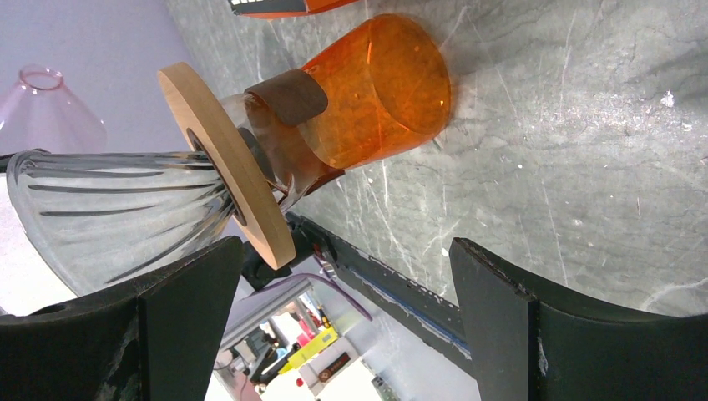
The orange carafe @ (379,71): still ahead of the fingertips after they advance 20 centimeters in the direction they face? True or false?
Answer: false
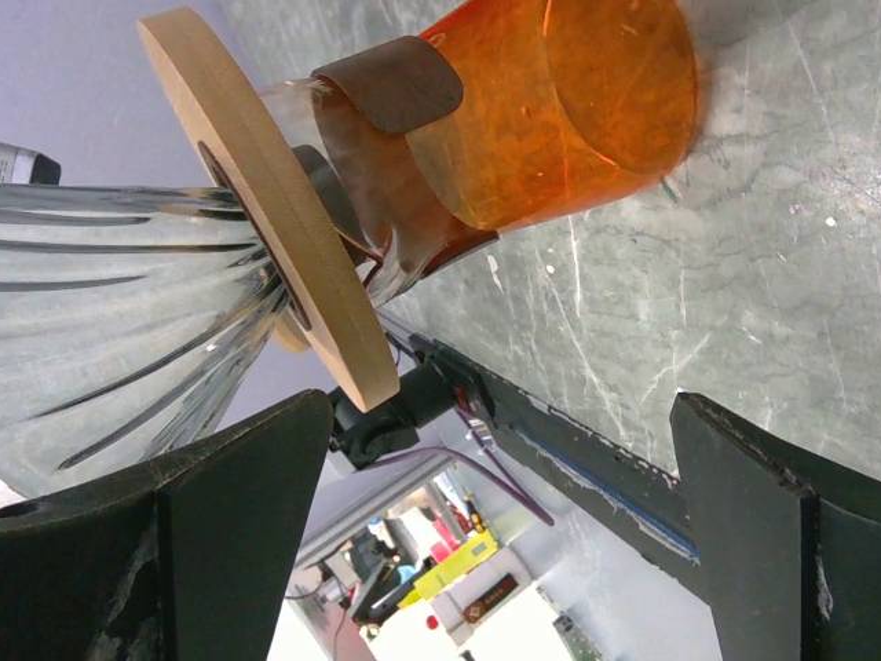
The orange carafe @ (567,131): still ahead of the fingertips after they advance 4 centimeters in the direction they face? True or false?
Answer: true
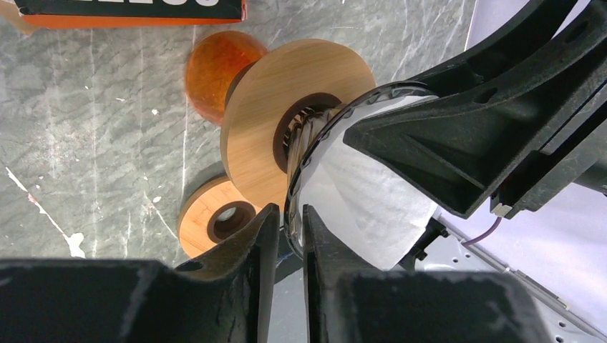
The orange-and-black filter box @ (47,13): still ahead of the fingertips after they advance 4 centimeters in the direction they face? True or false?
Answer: true
